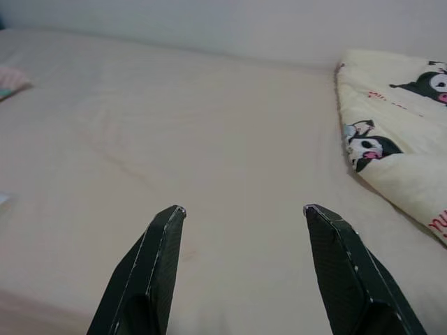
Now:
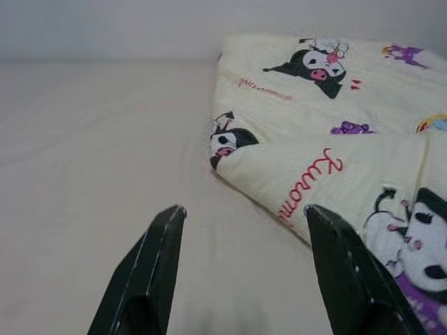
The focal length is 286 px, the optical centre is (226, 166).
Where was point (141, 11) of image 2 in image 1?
[275, 13]
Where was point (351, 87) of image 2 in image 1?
out of view
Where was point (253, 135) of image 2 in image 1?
[395, 144]
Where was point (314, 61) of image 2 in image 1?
[443, 84]
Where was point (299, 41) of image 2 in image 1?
[429, 63]
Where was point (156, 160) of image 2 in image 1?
[291, 152]
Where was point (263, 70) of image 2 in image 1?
[390, 85]
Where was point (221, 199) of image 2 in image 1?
[362, 199]
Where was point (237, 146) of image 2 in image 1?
[383, 152]
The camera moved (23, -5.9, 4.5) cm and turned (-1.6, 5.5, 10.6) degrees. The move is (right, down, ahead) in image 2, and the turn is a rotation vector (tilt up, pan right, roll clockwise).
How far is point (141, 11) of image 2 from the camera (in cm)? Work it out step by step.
Same point in image 1: (275, 13)
Lens distortion: small
Corrected for the turn = (275, 13) rotated by (1.6, -5.5, -10.6) degrees = (218, 0)
Parallax in x = 218 - 141 = 77 px
Pixels from centre = 218 - 226 = -8 px
Depth = (focal length · move right - pixels from centre · move ahead) / parallax = (286 · 23 - (-8) · 4.5) / 77 = (6578 - (-36)) / 77 = 6614 / 77 = 85.9 cm
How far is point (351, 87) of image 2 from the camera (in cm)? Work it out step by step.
Same point in image 1: out of view, so can't triangulate
Depth by eye ≈ 72.9 cm
